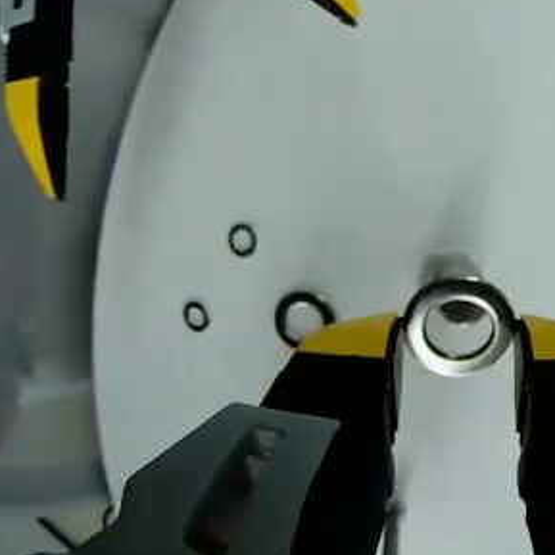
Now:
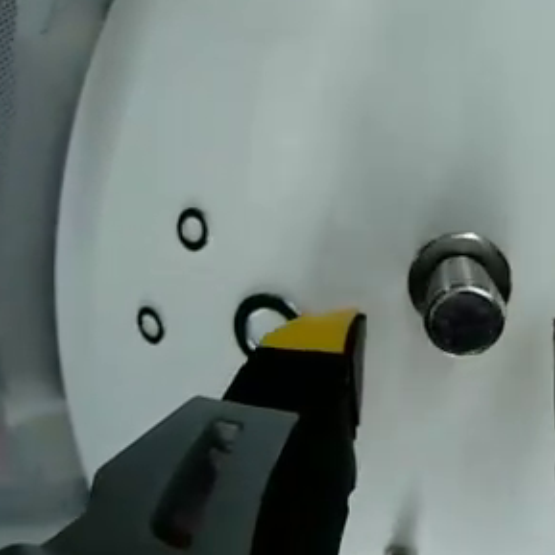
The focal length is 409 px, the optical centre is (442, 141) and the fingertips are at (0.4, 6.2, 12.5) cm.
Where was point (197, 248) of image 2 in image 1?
[246, 255]
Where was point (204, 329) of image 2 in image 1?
[247, 321]
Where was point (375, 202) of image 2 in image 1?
[393, 222]
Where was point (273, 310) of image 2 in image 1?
[310, 304]
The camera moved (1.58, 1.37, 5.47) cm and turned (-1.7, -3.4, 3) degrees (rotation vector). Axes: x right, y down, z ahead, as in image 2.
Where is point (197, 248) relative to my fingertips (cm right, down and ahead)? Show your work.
In image 1: (246, 255)
Lens distortion: too large to triangulate
Estimated depth ~ 15.3 cm
Right of the camera ~ -10.9 cm
Down from the camera ~ 4.8 cm
From the fingertips = (right, down, depth) - fingertips = (-10.9, 4.8, 15.3) - (0.4, 6.2, 12.5) = (-11.3, -1.4, 2.8) cm
Between the fingers? no
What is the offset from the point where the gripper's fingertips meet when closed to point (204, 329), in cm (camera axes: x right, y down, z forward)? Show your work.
In image 1: (247, 321)
Lens distortion: too large to triangulate
Estimated depth ~ 14.6 cm
Right of the camera ~ -10.7 cm
Down from the camera ~ 8.4 cm
From the fingertips = (right, down, depth) - fingertips = (-10.7, 8.4, 14.6) - (0.4, 6.2, 12.5) = (-11.1, 2.2, 2.1) cm
Between the fingers? no
